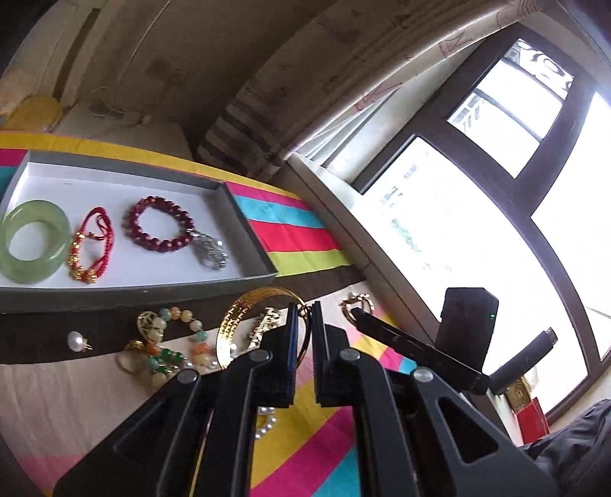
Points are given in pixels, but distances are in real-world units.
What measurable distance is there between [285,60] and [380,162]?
0.560 metres

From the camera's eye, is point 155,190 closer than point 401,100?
Yes

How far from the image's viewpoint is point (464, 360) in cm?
17.9

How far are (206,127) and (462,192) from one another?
44.24 inches

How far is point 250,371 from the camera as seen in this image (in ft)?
0.236

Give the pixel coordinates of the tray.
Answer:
[250, 226]

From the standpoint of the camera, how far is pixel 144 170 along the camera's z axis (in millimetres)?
221

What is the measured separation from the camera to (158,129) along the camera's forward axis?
654mm

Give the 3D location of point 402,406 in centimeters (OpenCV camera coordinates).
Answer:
(3.4, 5.4, 6.4)

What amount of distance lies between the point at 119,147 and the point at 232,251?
0.812 feet

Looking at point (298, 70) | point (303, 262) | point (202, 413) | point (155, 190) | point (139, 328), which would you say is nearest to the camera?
point (202, 413)

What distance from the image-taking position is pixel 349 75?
20.69 inches

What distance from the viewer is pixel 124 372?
10.6cm

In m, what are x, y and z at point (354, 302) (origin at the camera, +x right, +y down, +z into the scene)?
(0.048, 0.048, 0.218)

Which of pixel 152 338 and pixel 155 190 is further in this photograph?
pixel 155 190

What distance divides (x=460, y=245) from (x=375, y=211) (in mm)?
370

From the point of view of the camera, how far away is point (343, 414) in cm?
19.9

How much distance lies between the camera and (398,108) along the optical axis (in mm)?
726
